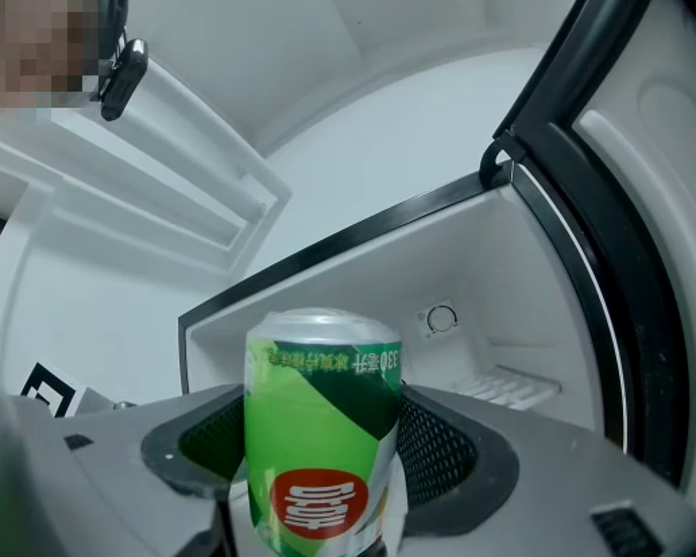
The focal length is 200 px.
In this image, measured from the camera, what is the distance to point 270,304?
0.640 ft

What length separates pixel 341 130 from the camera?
3.256 feet

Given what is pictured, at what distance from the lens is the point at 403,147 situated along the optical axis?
789 mm

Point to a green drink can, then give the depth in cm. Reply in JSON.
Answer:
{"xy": [324, 449], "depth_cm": 5.3}

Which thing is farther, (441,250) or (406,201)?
(441,250)

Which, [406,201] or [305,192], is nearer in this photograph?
[406,201]

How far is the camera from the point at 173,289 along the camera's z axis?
0.746 meters

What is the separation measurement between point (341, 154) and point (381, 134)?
211mm

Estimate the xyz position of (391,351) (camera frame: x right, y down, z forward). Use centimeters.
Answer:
(1.6, 2.6, 7.0)

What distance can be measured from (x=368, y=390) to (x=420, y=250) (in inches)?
5.61

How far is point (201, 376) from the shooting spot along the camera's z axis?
7.95 inches

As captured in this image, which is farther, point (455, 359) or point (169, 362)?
point (169, 362)

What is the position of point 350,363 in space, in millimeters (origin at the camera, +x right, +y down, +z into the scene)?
(1, 26, 59)

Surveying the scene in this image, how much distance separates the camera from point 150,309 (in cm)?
61.7

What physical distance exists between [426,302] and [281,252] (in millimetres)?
749

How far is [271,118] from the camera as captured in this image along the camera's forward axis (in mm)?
1343

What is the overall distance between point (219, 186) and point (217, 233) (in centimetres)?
36.7

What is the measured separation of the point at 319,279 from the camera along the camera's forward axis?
0.176 m
